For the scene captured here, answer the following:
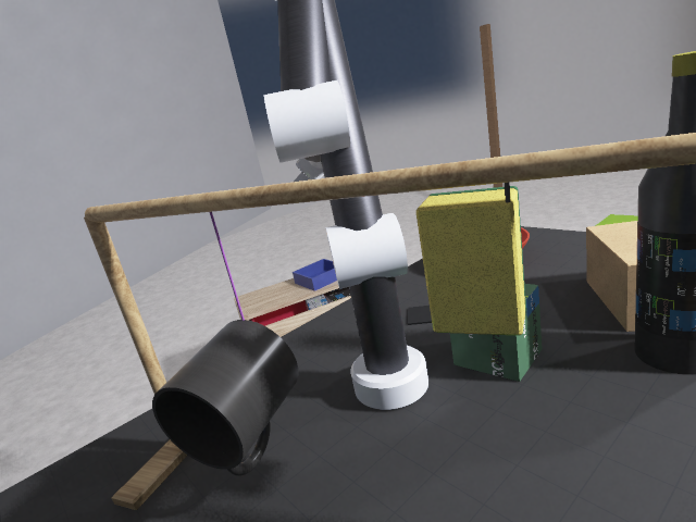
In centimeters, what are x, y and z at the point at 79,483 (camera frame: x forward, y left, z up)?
(48.0, 28.2, -23.4)

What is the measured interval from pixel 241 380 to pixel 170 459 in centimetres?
20.5

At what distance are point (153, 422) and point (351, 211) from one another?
36.0cm

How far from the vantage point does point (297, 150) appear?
1.420 feet

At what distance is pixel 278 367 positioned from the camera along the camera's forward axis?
0.367 meters

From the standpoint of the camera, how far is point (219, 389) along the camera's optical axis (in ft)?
1.062

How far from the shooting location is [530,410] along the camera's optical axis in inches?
17.85

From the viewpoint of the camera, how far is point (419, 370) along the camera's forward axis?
1.625 ft

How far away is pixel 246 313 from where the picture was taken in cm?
169.4

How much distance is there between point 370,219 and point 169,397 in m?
0.239

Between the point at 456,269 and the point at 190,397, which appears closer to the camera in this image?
the point at 456,269

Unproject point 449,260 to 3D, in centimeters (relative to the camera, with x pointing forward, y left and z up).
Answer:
(29.3, -6.5, 0.0)

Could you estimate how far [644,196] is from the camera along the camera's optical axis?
43.3 centimetres

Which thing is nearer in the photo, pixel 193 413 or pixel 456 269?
pixel 456 269

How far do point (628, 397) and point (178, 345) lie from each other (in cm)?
262.5

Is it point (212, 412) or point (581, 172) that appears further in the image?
point (212, 412)

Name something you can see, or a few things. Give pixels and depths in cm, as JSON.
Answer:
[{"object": "sponge", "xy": [473, 261], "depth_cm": 28.7}, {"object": "tile", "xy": [419, 315], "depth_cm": 67.5}, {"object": "mug", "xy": [235, 388], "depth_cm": 33.1}]

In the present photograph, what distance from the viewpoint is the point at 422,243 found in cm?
29.5
